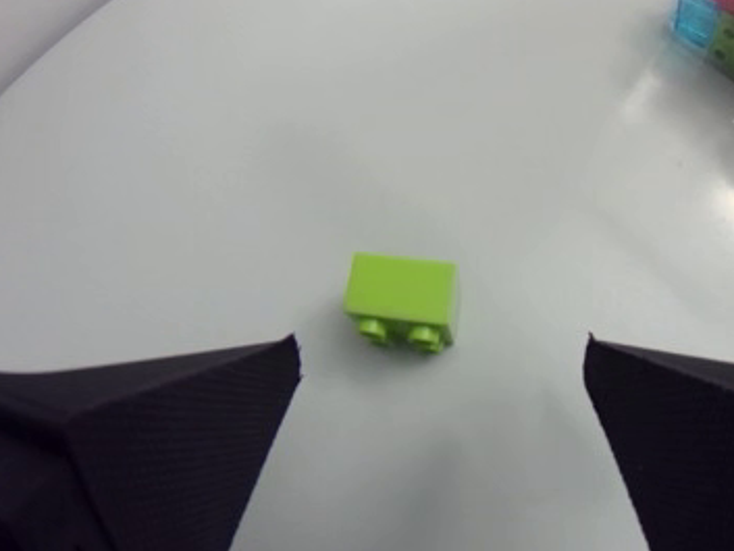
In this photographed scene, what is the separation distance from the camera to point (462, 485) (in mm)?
145

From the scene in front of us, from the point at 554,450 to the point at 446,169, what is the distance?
114mm

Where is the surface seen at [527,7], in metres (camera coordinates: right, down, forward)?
(0.079, -0.138, 0.204)

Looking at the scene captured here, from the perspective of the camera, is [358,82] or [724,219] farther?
[358,82]

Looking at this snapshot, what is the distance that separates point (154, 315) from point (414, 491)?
0.424 feet

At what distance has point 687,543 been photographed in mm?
60

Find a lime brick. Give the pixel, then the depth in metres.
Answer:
(400, 302), 0.137 metres

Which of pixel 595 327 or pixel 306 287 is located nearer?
pixel 595 327

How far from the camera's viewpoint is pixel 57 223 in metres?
0.229

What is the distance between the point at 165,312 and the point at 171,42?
178 millimetres

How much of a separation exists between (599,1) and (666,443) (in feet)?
0.747

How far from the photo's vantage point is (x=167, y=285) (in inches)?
7.73

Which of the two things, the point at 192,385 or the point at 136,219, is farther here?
the point at 136,219

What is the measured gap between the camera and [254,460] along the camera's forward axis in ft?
0.320

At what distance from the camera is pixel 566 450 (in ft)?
0.460

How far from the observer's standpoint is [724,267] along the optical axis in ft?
0.469

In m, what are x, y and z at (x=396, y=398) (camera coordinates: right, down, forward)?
(0.009, 0.043, 0.160)

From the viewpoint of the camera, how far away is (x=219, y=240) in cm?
19.7
